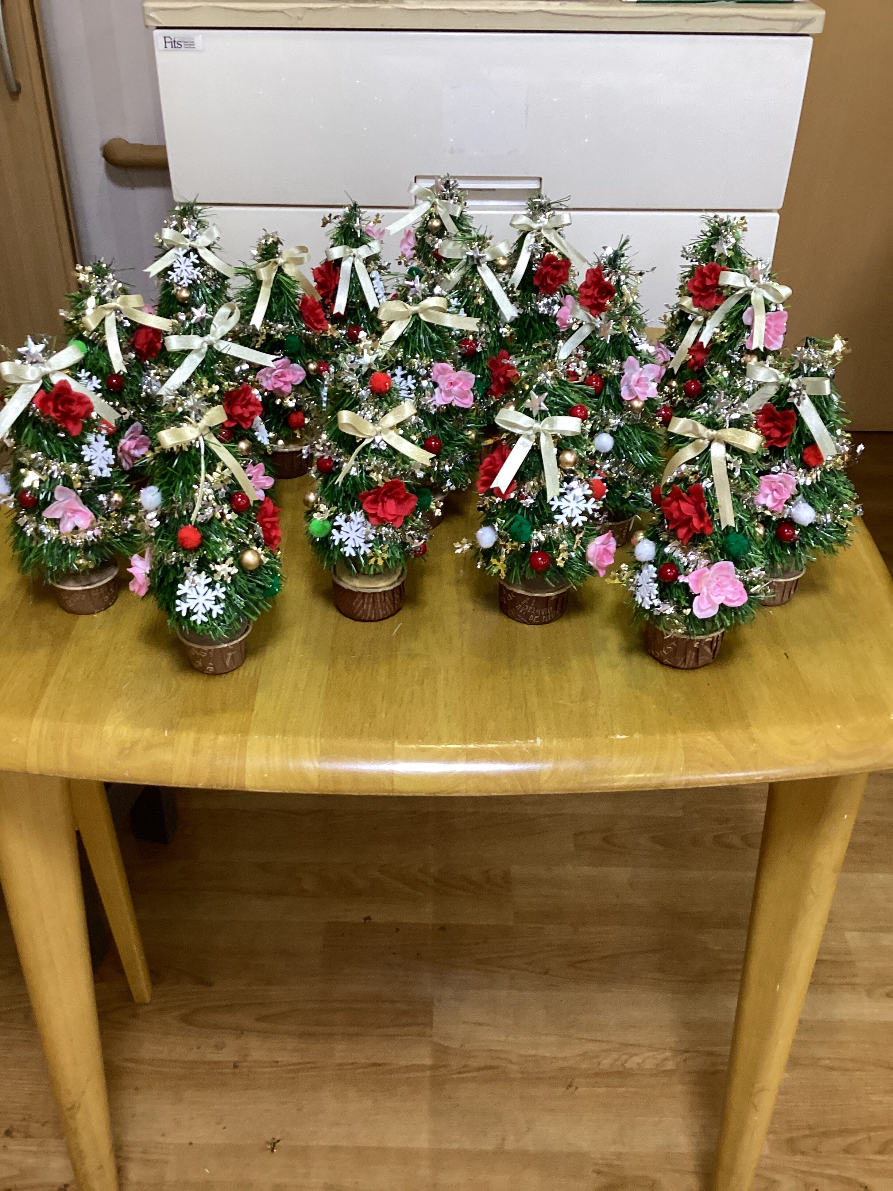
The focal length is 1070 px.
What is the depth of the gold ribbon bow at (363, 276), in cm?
97.5
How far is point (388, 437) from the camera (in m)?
0.662
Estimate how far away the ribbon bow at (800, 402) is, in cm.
73.8
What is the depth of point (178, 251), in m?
1.024
